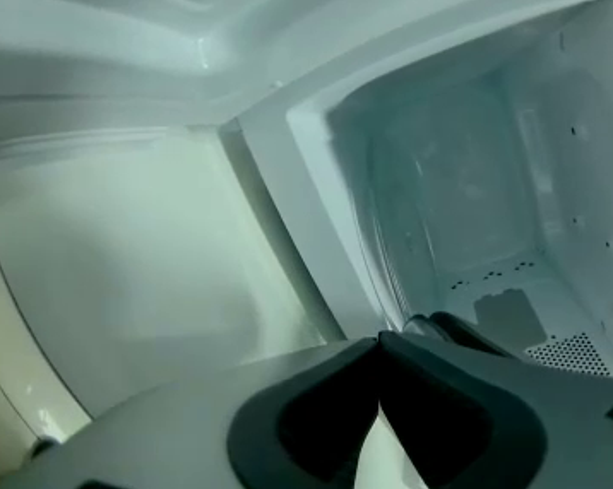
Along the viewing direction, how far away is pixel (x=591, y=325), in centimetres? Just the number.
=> 15.8
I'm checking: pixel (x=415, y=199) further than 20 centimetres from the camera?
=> yes
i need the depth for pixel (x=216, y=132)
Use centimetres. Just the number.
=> 14.8
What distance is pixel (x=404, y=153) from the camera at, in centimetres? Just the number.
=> 31.8
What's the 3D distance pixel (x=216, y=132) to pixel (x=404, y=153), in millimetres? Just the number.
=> 259
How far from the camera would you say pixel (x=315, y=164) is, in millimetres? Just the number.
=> 137
